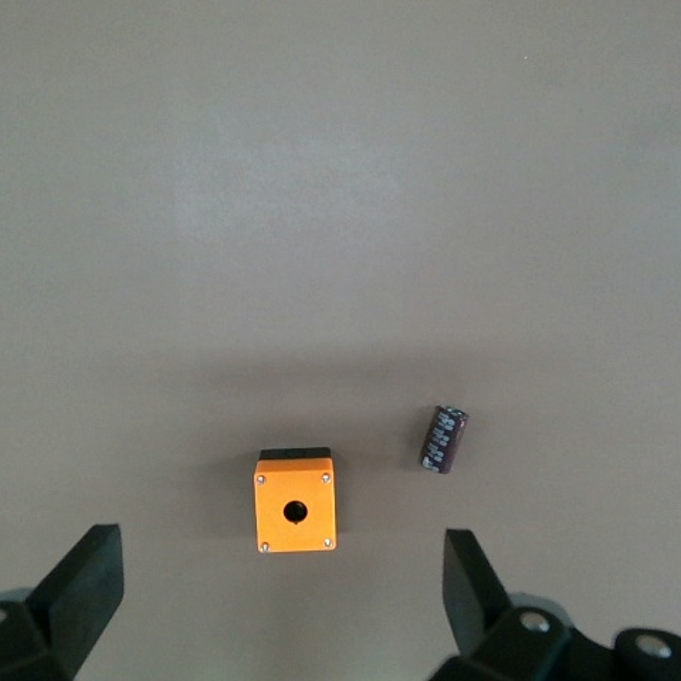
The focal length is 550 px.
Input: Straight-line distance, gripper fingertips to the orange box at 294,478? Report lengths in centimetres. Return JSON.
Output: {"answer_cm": 34.0}
